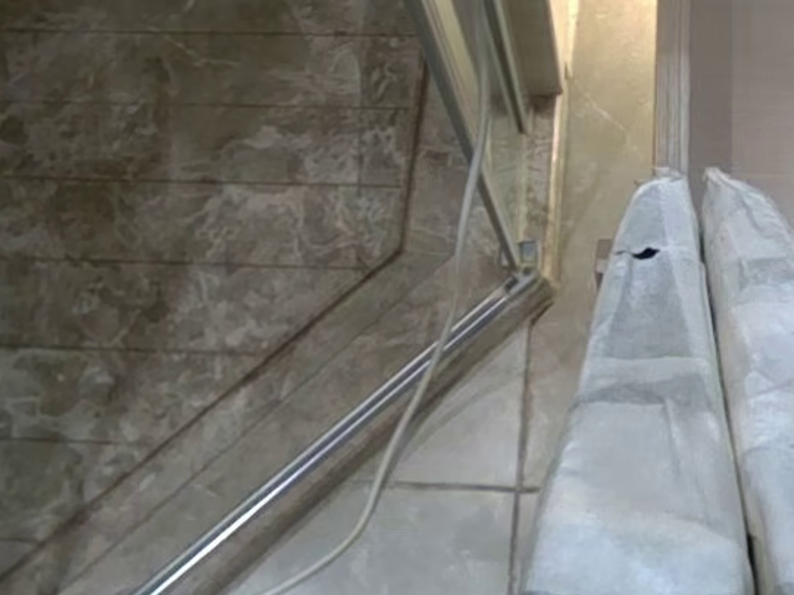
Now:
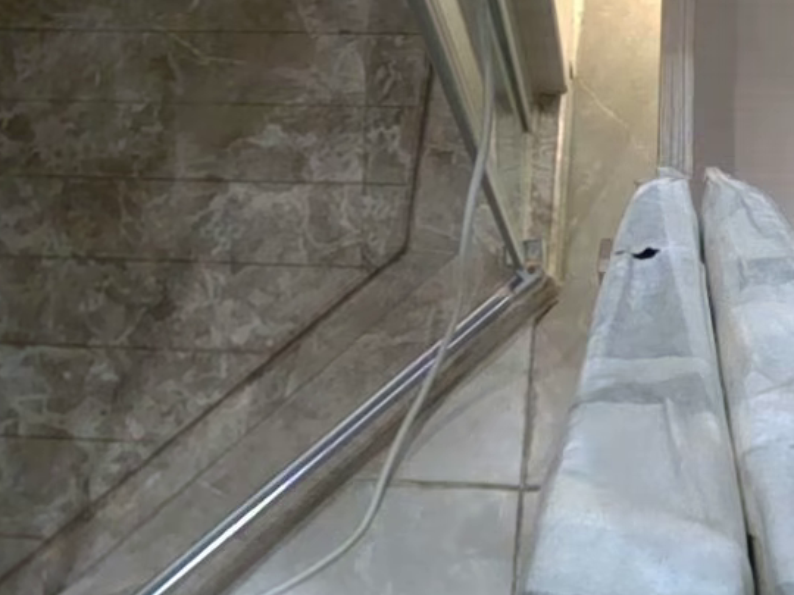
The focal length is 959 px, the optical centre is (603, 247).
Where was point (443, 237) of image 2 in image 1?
[438, 238]
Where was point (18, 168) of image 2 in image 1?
[11, 169]
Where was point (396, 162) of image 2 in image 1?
[391, 163]
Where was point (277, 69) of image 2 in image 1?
[271, 71]
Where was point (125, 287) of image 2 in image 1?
[119, 289]
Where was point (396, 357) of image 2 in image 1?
[391, 359]
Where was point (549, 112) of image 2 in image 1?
[544, 113]
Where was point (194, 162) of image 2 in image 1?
[189, 163]
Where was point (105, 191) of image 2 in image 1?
[98, 193]
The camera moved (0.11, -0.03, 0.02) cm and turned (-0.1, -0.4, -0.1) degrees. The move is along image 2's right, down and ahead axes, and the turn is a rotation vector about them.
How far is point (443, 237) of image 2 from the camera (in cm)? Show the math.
Match in image 1: (438, 238)
Lens distortion: small
With the camera's turn undone = (438, 238) rotated by (0.1, 0.4, 0.1) degrees = (445, 236)
Shift in x = 445 - 443 = 2 px, too small to triangulate
Estimated depth ≈ 80.1 cm
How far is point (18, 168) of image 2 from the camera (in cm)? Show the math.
Match in image 1: (11, 169)
Lens distortion: small
With the camera's turn undone = (11, 169) rotated by (0.1, 0.4, 0.1) degrees = (20, 167)
Shift in x = 20 - 18 = 2 px, too small to triangulate
Estimated depth ≈ 81.3 cm
